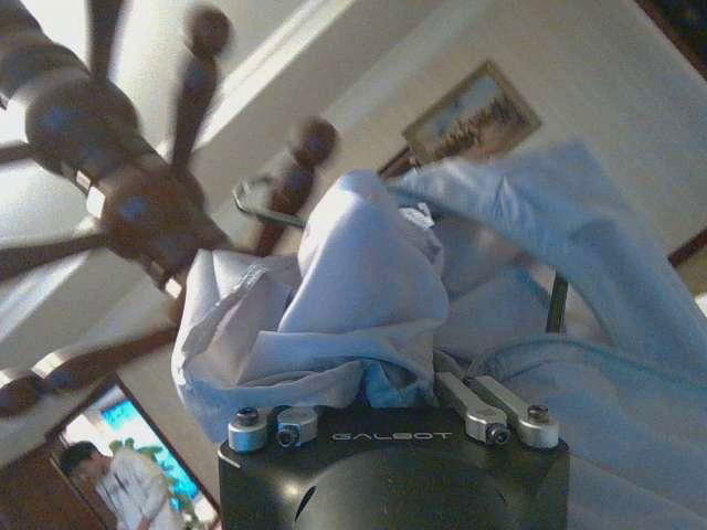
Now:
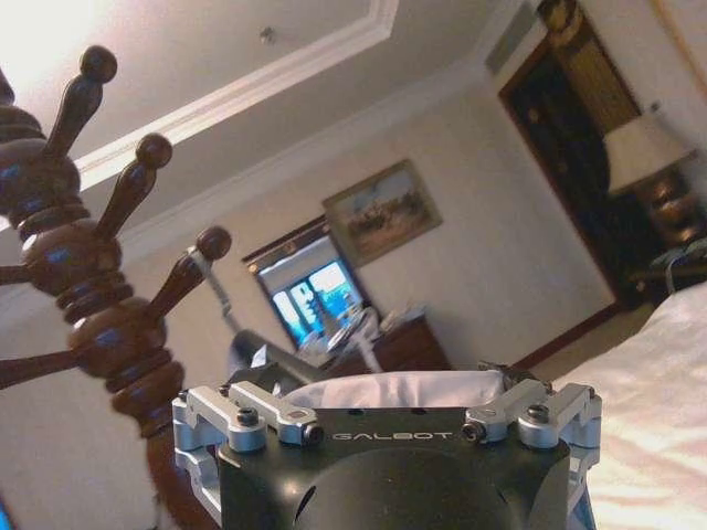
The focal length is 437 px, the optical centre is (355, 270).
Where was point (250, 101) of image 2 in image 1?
[308, 37]
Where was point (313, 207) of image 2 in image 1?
[394, 140]
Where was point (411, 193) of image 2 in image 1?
[499, 100]
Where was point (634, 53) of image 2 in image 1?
out of view
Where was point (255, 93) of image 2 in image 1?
[312, 27]
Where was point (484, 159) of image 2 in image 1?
[582, 37]
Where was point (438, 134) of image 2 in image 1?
[520, 22]
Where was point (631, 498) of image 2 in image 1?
out of view
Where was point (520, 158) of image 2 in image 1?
[630, 23]
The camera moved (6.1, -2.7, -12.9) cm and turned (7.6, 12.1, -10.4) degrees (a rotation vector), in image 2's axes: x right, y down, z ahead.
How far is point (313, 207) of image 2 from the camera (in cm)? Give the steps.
Same point in image 1: (394, 140)
Lens distortion: small
Corrected for the turn = (394, 140) rotated by (-7.6, -12.1, 10.4) degrees = (319, 202)
Shift in x = 319 - 313 = 6 px, too small to triangulate
Depth by eye ≈ 354.4 cm
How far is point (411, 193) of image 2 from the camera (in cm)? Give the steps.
Same point in image 1: (499, 100)
Lens distortion: small
Corrected for the turn = (499, 100) rotated by (-7.6, -12.1, 10.4) degrees = (419, 188)
Shift in x = 419 - 411 = 8 px, too small to triangulate
Depth by eye ≈ 360.6 cm
